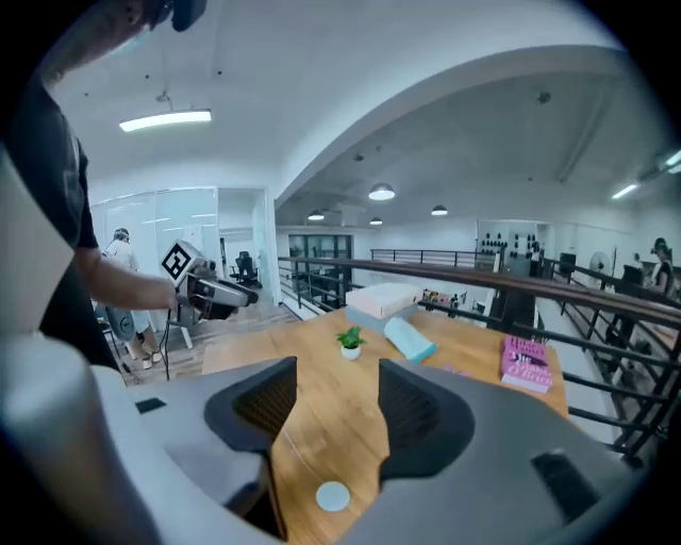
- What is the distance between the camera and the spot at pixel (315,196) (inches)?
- 216.2 inches
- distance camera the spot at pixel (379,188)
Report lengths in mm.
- 2695 millimetres
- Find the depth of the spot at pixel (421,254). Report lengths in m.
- 6.113 metres
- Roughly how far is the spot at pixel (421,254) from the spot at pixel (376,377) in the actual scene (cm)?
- 669.3 centimetres
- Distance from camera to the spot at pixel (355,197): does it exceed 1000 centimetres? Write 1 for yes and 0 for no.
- 0
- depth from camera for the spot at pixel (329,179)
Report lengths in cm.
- 443.2 centimetres
